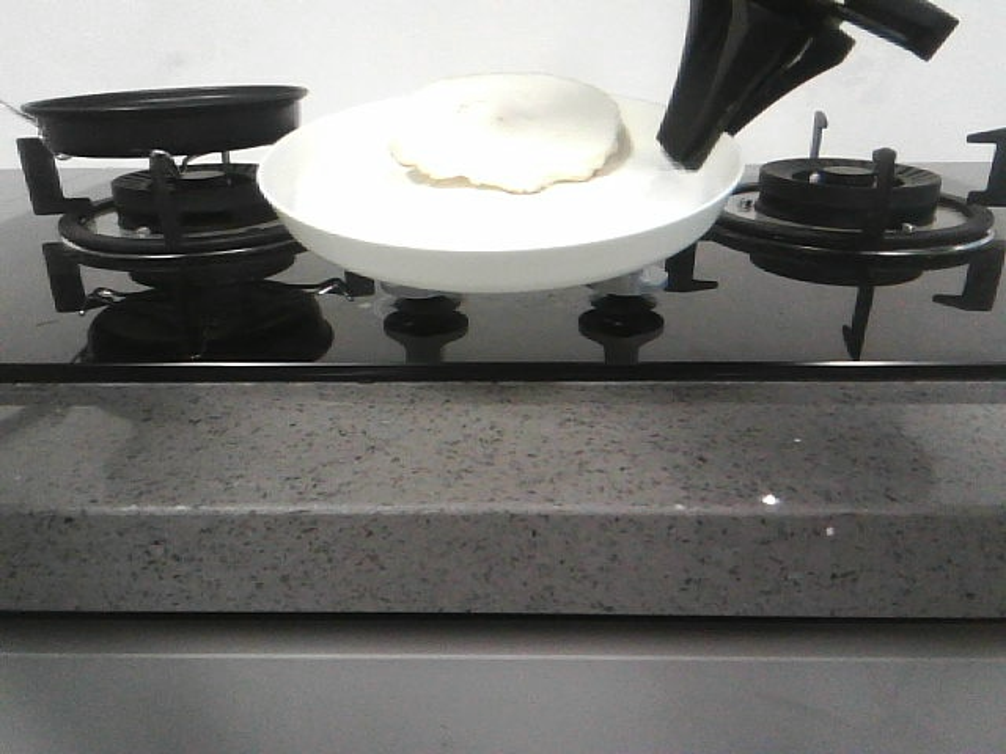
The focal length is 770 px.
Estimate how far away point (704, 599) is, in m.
0.242
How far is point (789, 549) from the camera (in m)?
0.234
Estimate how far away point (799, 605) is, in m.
0.242
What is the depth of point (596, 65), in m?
0.747
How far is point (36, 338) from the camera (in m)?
0.868
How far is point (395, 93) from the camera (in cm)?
76.2
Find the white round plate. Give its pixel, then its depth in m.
(343, 162), 0.347 m
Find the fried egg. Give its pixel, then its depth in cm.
(495, 128), 33.0 cm
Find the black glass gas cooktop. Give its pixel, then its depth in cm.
(192, 266), 45.0 cm
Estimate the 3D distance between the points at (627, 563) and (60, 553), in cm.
17.5
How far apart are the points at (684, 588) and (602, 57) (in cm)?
62.8
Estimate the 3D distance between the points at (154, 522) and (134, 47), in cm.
68.3
